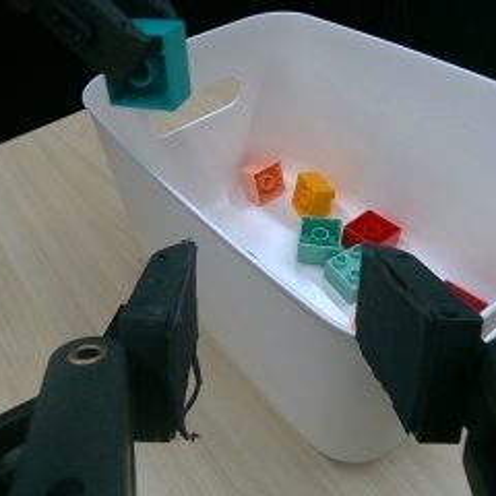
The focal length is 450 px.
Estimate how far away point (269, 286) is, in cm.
17.9
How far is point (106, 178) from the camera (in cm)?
45.2
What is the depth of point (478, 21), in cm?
144.2
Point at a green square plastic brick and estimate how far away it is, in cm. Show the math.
Position in the image: (321, 230)
Opposite edges: (317, 262), (323, 217)
Span in the image = √((323 − 317)² + (262 − 217)²) = 45 px
Real span ≈ 3.6 cm
Distance from the camera = focal length × real span ÷ span in the image = 450 × 3.6 ÷ 45 = 36.0 cm
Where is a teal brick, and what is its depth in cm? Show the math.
Position in the image: (344, 263)
Opposite edges: (343, 251), (343, 298)
Span in the image = 298 − 251 = 47 px
Real span ≈ 3.5 cm
Distance from the camera = focal length × real span ÷ span in the image = 450 × 3.5 ÷ 47 = 33.5 cm
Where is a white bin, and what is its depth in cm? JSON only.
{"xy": [482, 166], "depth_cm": 27.0}
